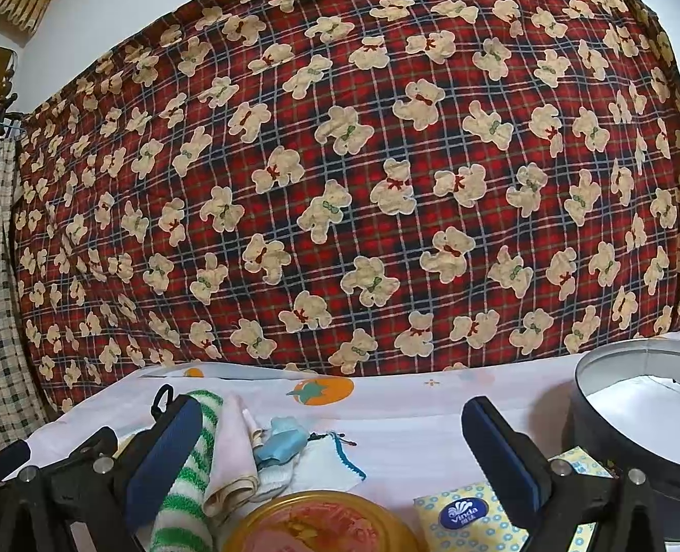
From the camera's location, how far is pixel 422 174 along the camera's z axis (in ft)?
1.27

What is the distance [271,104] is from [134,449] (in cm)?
45.2

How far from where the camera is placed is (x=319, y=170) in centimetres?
40.5

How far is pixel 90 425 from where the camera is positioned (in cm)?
32.5

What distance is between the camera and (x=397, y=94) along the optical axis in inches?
14.54

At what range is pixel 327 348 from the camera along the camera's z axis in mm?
452

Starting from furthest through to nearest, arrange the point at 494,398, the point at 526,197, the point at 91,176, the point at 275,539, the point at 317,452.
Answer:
the point at 91,176 → the point at 526,197 → the point at 494,398 → the point at 317,452 → the point at 275,539

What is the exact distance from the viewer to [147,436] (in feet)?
0.23

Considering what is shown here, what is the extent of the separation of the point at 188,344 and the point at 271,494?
38.8 centimetres

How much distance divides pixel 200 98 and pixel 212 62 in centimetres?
7.7

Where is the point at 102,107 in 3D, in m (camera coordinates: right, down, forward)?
(-0.513, -0.393, 0.474)

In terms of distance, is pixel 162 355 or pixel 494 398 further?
pixel 162 355

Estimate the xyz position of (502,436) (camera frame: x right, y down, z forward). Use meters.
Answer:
(0.049, 0.046, 0.075)

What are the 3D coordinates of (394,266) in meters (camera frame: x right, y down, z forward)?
(0.072, -0.013, 0.410)

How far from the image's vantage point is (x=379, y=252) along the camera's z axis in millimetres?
411

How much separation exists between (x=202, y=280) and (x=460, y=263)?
0.38m

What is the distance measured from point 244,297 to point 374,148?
28.0cm

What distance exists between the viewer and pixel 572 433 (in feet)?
0.72

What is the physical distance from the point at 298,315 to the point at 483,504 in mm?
353

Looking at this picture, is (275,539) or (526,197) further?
(526,197)

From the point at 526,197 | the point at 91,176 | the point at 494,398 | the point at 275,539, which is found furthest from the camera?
the point at 91,176

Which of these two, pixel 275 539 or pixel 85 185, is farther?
pixel 85 185

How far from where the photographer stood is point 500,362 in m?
0.43
